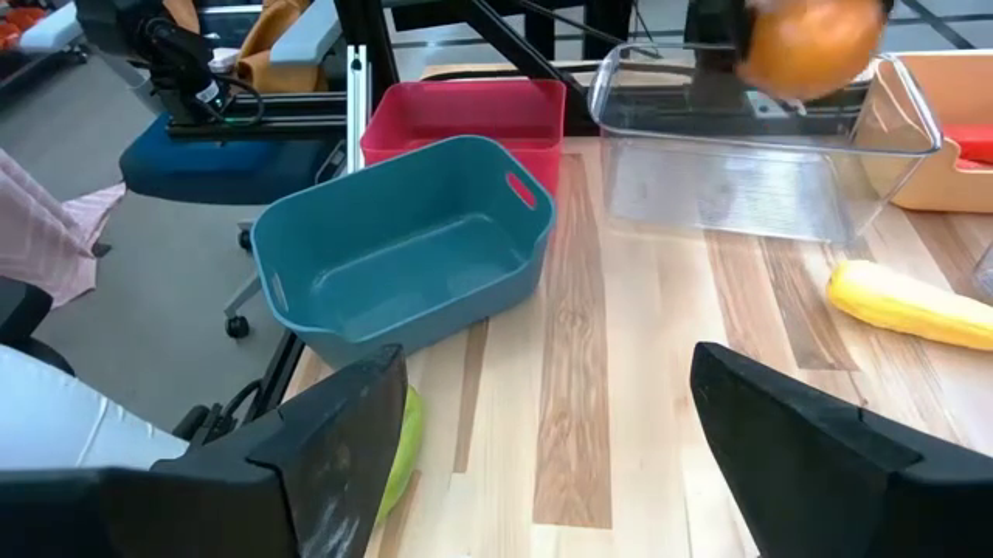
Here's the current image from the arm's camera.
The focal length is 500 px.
Which lateral direction should the end effector move to line up with the yellow-orange fruit at column 815, row 36?
Right
Horizontally in the image, which side of the yellow corn cob is the gripper on?
Left
In the image, should the yellow-orange fruit at column 815, row 36 move up or down to reach the yellow corn cob?
Down
